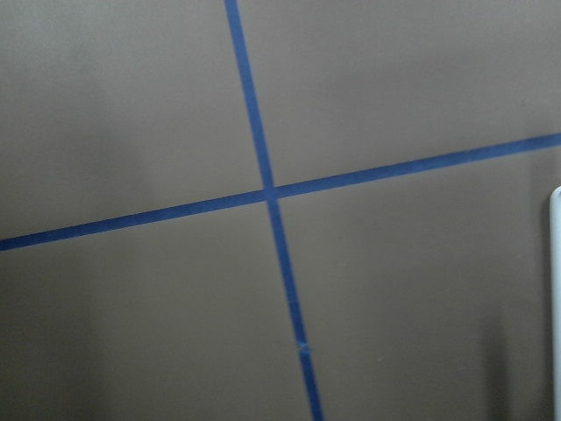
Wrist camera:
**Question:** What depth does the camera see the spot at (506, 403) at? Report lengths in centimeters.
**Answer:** about 33.5 cm

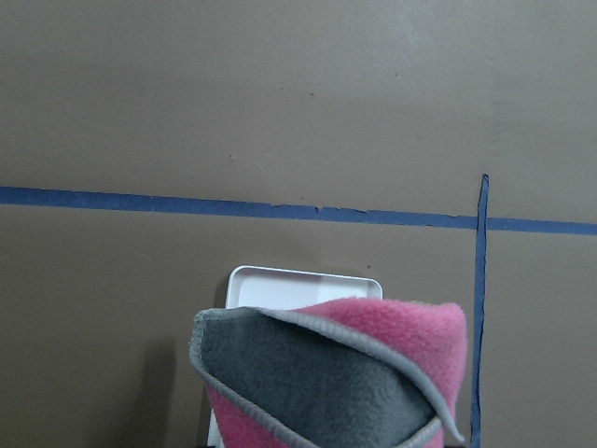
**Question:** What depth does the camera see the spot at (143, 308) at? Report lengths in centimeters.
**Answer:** about 26.6 cm

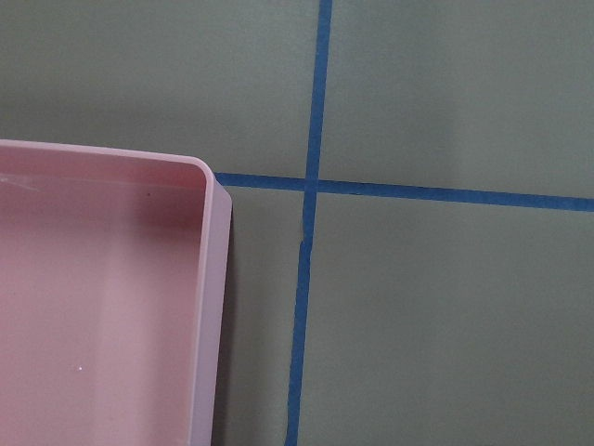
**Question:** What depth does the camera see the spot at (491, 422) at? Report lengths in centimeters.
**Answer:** about 34.2 cm

